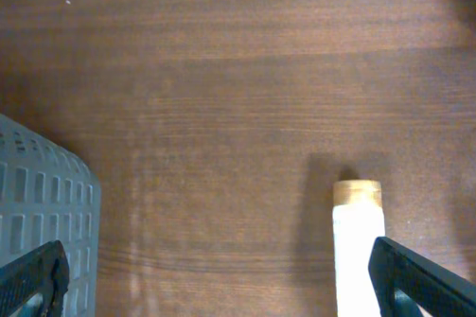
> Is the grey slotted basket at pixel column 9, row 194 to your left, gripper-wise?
Yes
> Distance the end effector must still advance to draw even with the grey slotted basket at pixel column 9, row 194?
4.4 in
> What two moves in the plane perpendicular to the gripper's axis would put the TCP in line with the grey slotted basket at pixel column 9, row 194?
Left by 6.0 in / down by 2.2 in
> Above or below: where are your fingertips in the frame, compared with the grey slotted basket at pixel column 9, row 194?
Below
